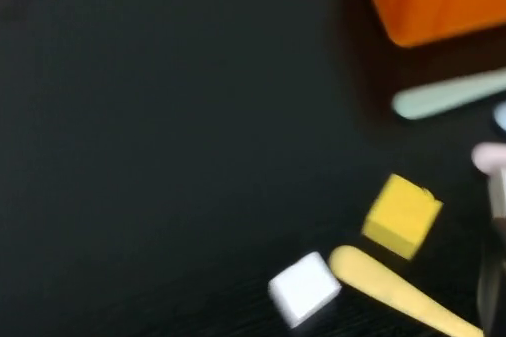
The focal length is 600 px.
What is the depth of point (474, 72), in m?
0.48
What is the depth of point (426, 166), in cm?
43.4
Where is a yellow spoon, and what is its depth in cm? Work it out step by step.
Position in the image: (399, 295)
Endpoints: (399, 311), (413, 286)
Span in the image = sqrt((413 - 399)^2 + (311 - 286)^2) = 29 px
Actual span ≈ 1.8 cm
Distance from the camera = focal length * actual span / span in the image = 600 * 1.8 / 29 = 37.2 cm
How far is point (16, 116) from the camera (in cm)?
42.1
